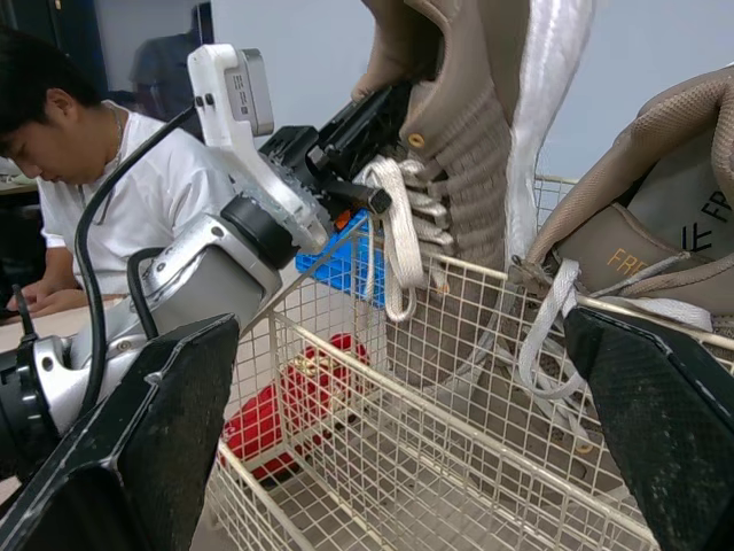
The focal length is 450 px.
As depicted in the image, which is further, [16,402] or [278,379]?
[278,379]

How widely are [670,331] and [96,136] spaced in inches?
40.03

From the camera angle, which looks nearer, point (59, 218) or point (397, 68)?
point (397, 68)

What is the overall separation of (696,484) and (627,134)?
0.494 feet

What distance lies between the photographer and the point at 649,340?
75mm

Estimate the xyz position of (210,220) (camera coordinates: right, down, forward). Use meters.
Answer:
(-0.075, -0.028, 0.214)

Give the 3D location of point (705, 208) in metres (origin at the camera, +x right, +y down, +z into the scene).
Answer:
(0.133, -0.028, 0.175)

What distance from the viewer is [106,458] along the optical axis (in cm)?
5.5

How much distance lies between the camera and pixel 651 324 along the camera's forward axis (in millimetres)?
81

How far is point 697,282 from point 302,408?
0.906ft

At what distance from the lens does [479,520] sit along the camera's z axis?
298 millimetres

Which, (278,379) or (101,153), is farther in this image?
(101,153)

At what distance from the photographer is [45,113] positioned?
79.8cm

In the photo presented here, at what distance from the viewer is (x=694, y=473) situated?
0.063 m

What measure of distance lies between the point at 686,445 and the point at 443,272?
16.8 cm

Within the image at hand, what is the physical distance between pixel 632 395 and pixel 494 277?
5.30 inches

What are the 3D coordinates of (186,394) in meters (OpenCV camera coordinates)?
(-0.029, 0.018, 0.072)

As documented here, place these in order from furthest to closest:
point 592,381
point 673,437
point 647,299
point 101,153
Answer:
point 101,153, point 647,299, point 592,381, point 673,437

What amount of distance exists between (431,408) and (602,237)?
0.102m

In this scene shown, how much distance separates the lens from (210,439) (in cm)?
8.3

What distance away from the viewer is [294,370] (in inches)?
13.92

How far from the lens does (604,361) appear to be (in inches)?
3.44

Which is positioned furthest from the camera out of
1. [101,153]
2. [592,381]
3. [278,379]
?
[101,153]
